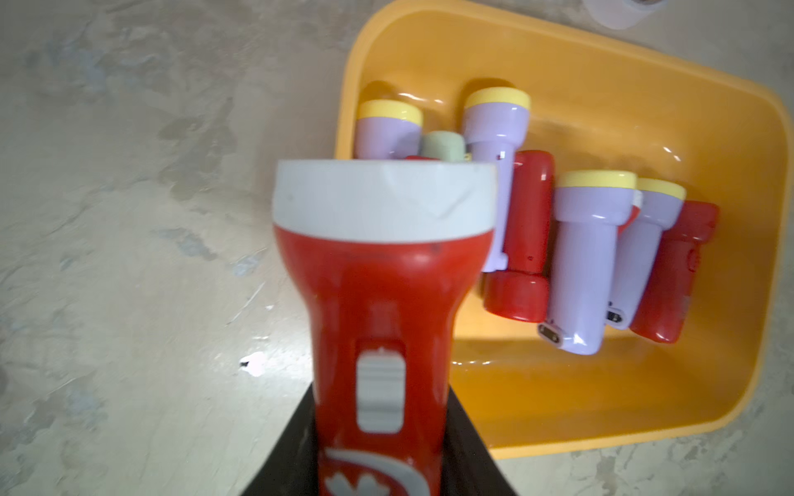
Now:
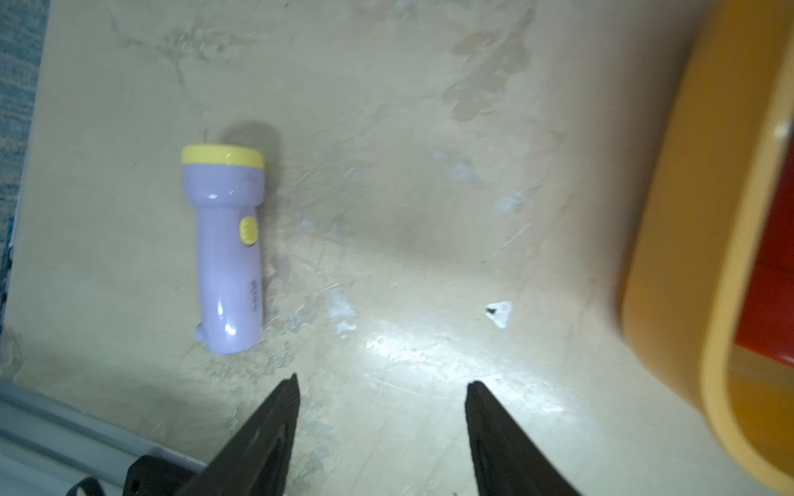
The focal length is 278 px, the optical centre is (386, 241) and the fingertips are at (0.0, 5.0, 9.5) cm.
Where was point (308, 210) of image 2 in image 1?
[17, 311]
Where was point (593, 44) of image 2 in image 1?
[291, 127]
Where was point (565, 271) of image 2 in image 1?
[302, 315]
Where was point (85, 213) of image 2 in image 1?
out of view
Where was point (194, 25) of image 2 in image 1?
out of view
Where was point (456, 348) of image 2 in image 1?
[218, 404]
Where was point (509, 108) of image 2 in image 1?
[226, 185]
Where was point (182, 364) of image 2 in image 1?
out of view
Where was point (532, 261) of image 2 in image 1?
[272, 313]
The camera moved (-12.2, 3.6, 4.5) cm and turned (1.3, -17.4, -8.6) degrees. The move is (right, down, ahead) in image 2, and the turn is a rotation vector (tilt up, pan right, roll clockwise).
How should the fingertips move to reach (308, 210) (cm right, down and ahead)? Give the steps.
Same point in image 1: (17, 311)
Lens distortion: small
Corrected for the turn = (17, 311) rotated by (-1.3, 17.4, 8.6) degrees = (182, 262)
Disparity in x = 182 − 308 = -126 px
Pixels from centre = 182 − 386 = -204 px
Depth = (focal length × move right − pixels from centre × move ahead) ÷ disparity = (278 × (-12.2) − (-204) × 4.5) ÷ (-126) = (-3391.6 − (-918)) ÷ (-126) = -2473.6 ÷ (-126) = 19.6 cm
Right of the camera ≈ -5.5 cm
Down from the camera ≈ -2.0 cm
Offset = (right, down, depth) − fingertips = (-5.5, -2.0, 19.6) − (0.0, 5.0, 9.5) = (-5.5, -7.0, 10.1) cm
Between the fingers? no
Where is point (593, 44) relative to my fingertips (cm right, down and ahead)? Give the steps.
Same point in image 1: (291, 127)
Lens distortion: small
Corrected for the turn = (291, 127) rotated by (-1.3, 17.4, 8.6) degrees = (395, 133)
Disparity in x = 395 − 593 = -198 px
Pixels from centre = 395 − 386 = 9 px
Depth = (focal length × move right − pixels from centre × move ahead) ÷ disparity = (278 × (-12.2) − 9 × 4.5) ÷ (-198) = (-3391.6 − 40.5) ÷ (-198) = -3432.1 ÷ (-198) = 17.3 cm
Right of the camera ≈ 13.0 cm
Down from the camera ≈ -11.5 cm
Offset = (right, down, depth) − fingertips = (13.0, -11.5, 17.3) − (0.0, 5.0, 9.5) = (13.0, -16.5, 7.8) cm
Between the fingers? no
